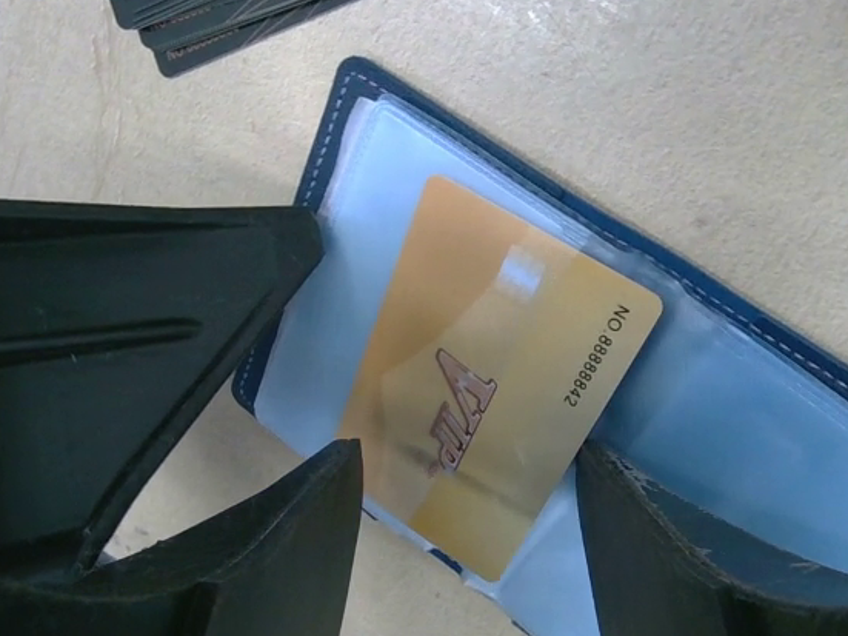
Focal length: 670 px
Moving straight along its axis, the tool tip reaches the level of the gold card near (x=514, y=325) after 0.017 m.
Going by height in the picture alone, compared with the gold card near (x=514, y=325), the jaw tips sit lower.
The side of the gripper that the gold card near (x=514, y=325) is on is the right.
